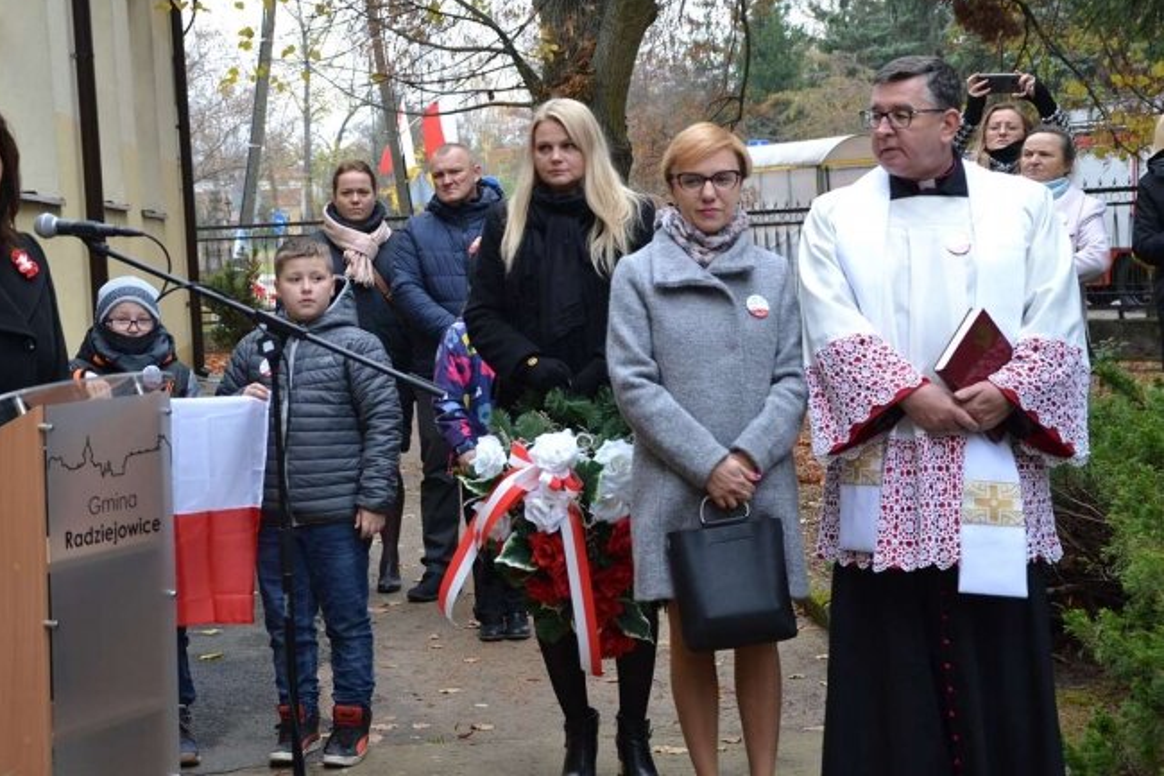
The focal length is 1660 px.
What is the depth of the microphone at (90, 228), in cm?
411.3
